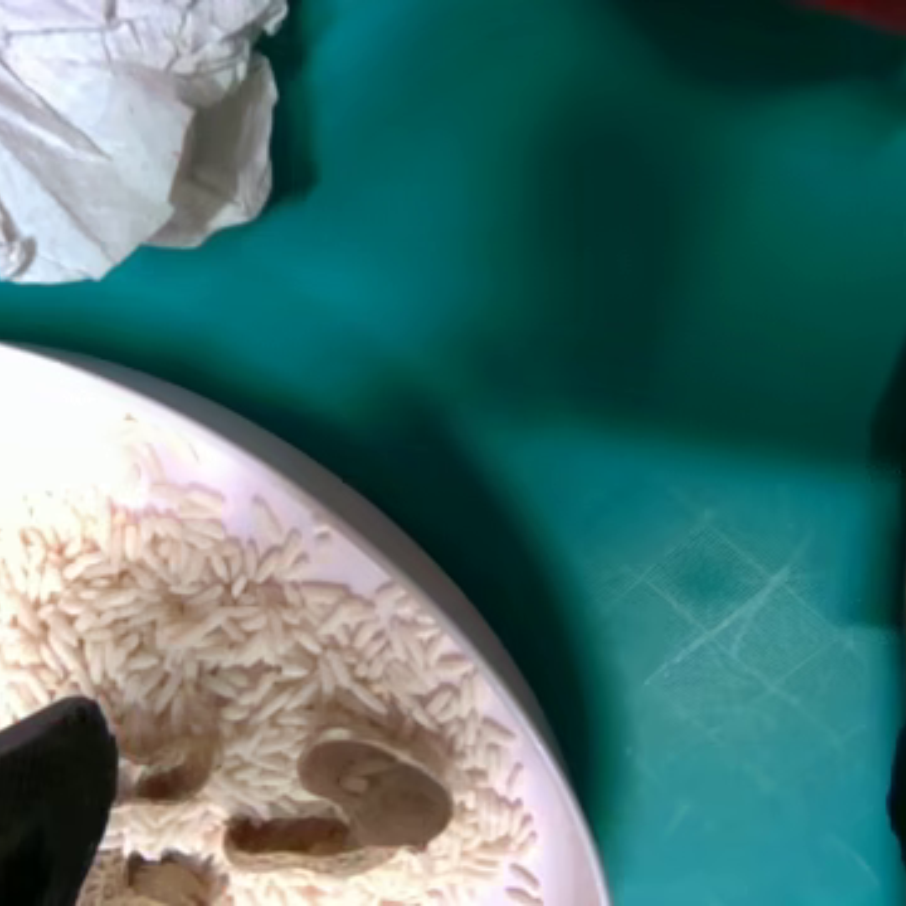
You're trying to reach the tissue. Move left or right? Looks like left.
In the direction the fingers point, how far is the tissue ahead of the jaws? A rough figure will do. Something like 9mm.
